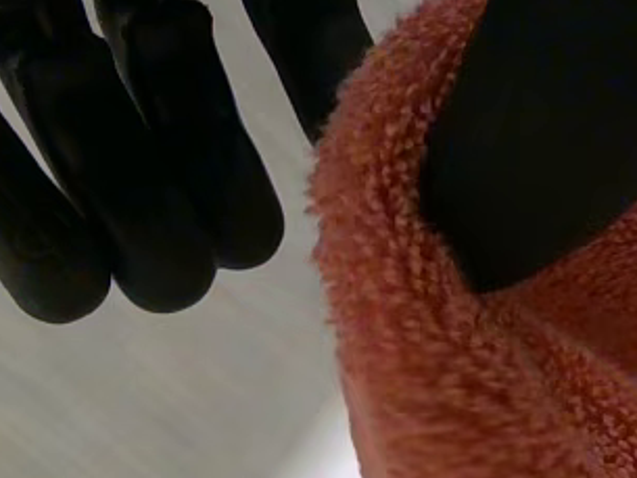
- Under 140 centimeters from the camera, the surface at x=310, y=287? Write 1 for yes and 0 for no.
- 1
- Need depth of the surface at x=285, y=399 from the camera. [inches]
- 22.6 inches
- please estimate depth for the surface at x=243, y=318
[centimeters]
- 56.3 centimeters
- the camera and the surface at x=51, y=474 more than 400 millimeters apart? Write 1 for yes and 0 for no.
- 1
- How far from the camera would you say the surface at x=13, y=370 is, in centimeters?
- 50.3 centimeters
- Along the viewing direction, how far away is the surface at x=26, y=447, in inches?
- 19.9 inches
